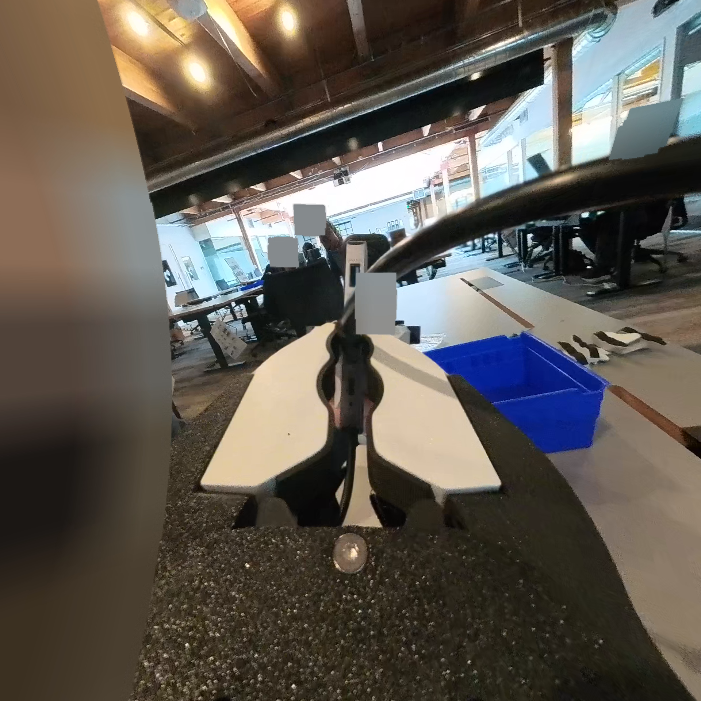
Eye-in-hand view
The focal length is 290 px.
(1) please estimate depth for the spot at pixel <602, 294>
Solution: The depth is 277.3 cm.
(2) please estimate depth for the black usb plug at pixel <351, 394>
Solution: The depth is 13.0 cm.
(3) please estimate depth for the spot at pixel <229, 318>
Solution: The depth is 490.3 cm.
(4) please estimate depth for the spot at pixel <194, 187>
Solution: The depth is 498.7 cm.
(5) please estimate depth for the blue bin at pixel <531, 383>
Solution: The depth is 54.2 cm.
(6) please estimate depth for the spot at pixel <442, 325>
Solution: The depth is 97.3 cm.
